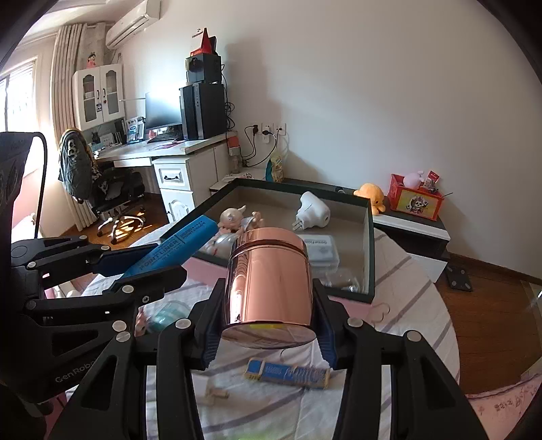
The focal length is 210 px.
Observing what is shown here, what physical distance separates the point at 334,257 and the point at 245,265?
7.71 inches

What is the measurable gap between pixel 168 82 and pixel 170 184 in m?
1.06

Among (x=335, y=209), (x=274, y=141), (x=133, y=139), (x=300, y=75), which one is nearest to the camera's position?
(x=335, y=209)

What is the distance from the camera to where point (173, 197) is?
1.20 m

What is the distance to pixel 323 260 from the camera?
0.26m

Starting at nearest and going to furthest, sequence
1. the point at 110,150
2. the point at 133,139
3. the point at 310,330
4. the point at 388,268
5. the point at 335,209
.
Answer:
the point at 310,330, the point at 388,268, the point at 335,209, the point at 110,150, the point at 133,139

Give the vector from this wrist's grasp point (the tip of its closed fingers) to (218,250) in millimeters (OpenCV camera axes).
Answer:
(-64, -12, 133)

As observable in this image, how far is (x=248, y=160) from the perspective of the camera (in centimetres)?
144.6

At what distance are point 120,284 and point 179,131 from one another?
167.5 centimetres

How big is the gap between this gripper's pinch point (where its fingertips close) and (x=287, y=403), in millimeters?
124

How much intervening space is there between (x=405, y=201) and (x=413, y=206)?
59mm

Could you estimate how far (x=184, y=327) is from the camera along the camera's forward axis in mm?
71

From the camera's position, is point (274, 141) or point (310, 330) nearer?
point (310, 330)

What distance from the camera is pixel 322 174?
133.0 centimetres

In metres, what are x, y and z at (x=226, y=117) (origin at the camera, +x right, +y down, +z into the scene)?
(-0.293, -0.827, 1.335)

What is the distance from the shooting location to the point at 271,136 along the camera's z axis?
1.30 meters

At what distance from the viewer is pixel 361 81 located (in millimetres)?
904

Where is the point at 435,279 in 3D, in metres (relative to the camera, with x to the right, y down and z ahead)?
(1.040, 0.292, 0.961)

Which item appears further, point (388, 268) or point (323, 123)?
point (323, 123)

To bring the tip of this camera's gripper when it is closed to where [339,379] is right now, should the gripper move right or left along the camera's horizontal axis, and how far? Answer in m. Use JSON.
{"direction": "right", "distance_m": 0.070}

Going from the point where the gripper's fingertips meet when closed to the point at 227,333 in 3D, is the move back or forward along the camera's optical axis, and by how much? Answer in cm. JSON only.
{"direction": "back", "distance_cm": 4.6}

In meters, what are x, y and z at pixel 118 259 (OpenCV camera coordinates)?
(-0.104, 0.019, 0.119)

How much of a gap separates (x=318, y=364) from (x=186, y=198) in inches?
46.04

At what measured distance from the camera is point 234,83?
117.7cm

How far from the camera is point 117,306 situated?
77 millimetres

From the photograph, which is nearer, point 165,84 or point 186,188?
point 186,188

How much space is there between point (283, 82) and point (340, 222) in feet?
3.82
